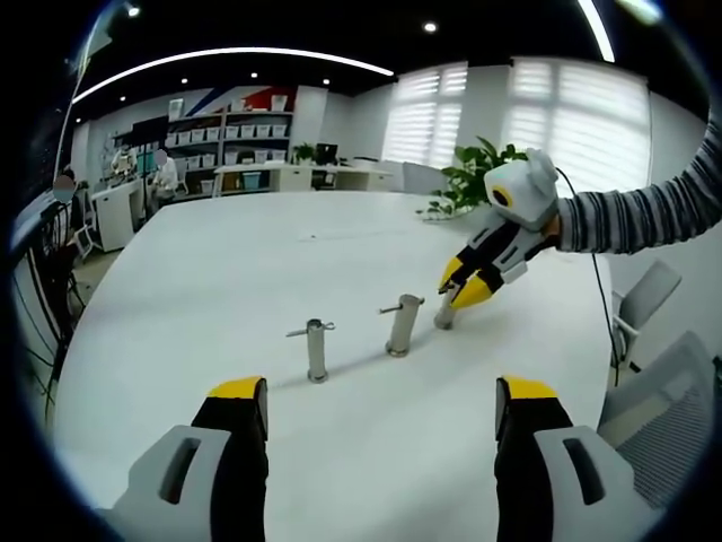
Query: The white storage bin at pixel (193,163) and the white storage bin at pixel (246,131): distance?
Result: Looks like 128.8 cm.
